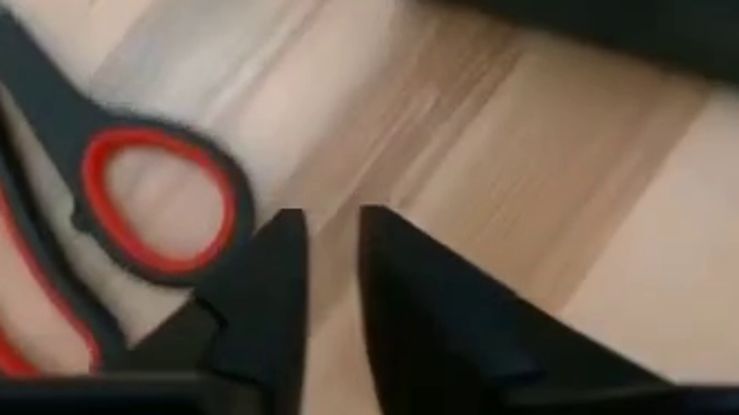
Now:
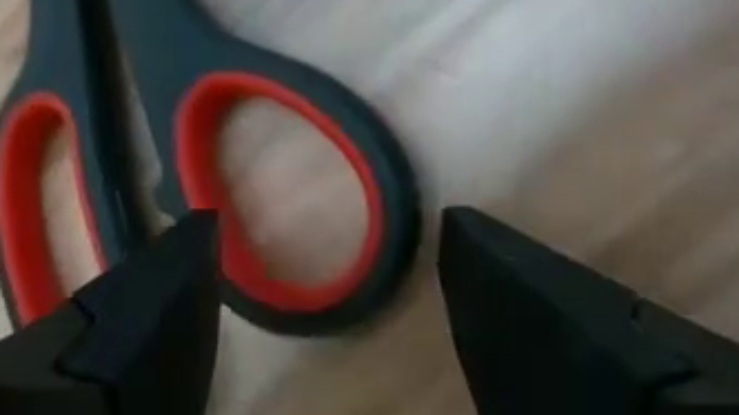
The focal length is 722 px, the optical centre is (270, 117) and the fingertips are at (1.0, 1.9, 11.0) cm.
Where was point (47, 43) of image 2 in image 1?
out of view
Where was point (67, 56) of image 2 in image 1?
out of view
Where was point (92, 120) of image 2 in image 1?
[11, 180]
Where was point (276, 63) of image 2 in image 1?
[142, 123]
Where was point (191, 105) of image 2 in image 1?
[91, 157]
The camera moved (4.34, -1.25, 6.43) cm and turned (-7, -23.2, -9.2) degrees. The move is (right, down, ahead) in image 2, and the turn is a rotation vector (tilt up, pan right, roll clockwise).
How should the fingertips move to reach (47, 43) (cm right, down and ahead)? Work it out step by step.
Match in image 1: out of view, so can't triangulate
Estimated depth ≈ 13.6 cm
Right of the camera = (x - centre x) * depth / focal length = (47 - 270) * 13.6 / 722 = -4.2 cm
Down from the camera = (y - centre y) * depth / focal length = (43 - 117) * 13.6 / 722 = -1.4 cm
Offset = (right, down, depth) - fingertips = (-4.2, -1.4, 13.6) - (1.0, 1.9, 11.0) = (-5.2, -3.3, 2.6) cm
Would the fingertips close on that exact spot? no
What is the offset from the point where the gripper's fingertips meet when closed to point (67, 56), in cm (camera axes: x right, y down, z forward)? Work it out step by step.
Match in image 1: out of view, so can't triangulate
Estimated depth ≈ 13.3 cm
Right of the camera = (x - centre x) * depth / focal length = (67 - 270) * 13.3 / 722 = -3.7 cm
Down from the camera = (y - centre y) * depth / focal length = (56 - 117) * 13.3 / 722 = -1.1 cm
Offset = (right, down, depth) - fingertips = (-3.7, -1.1, 13.3) - (1.0, 1.9, 11.0) = (-4.7, -3.0, 2.3) cm
Would the fingertips close on that exact spot? no
